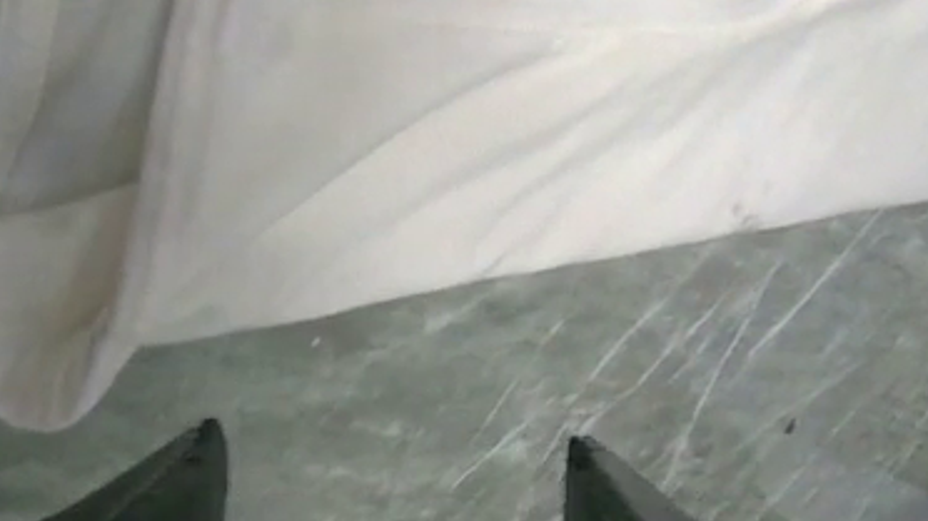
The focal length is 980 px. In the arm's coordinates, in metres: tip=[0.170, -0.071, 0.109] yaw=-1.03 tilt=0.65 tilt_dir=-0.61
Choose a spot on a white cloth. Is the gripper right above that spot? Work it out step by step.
White cloth: at (532, 1)
Spot straight below the gripper: (158, 203)
Gap right in the image ≈ 0.105 m
Gap up in the image ≈ 0.026 m
Image right, in the arm's axes = (cos(yaw), sin(yaw)) = (cos(-1.03), sin(-1.03)) = (0.515, -0.857)
Image up, in the arm's axes = (-sin(yaw), cos(yaw)) = (0.857, 0.515)
Move = gap right · image right + gap up · image up = 0.105 · (0.515, -0.857) + 0.026 · (0.857, 0.515) = (0.076, -0.077) m
Goal = tip + move = (0.170, -0.071) + (0.076, -0.077) = (0.246, -0.148) m
Distance to move = √(0.076² + (-0.077)²) = 0.108 m
Lined up (within 0.02 m)? 0.108 ≥ 0.02, so no
